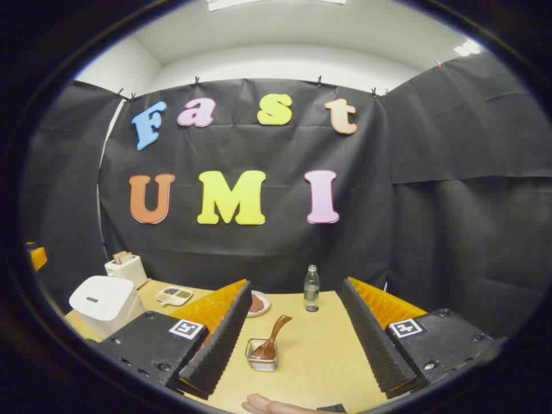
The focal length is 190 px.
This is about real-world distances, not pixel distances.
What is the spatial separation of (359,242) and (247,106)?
105.5cm

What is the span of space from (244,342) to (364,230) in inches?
32.83

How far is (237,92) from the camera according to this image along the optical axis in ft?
2.845

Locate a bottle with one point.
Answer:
[311,285]

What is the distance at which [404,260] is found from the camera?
76.5 cm

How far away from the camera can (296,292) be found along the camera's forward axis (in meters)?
0.894

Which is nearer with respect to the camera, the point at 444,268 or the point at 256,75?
the point at 444,268

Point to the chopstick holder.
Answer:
(262, 355)

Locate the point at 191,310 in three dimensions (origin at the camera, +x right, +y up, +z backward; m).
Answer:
(-0.055, -0.072, -0.090)

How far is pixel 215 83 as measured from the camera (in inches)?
33.33

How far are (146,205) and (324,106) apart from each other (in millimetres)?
1190

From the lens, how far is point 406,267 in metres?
0.742

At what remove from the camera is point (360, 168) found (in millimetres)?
906

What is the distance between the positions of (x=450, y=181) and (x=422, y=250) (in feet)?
1.296

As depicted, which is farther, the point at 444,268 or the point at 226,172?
the point at 226,172

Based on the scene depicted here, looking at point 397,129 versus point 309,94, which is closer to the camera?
point 397,129

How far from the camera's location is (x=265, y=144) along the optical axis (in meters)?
0.906

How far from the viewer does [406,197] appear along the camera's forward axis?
0.791 metres

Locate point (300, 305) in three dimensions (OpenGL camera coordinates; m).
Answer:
(0.093, -0.470, -0.669)
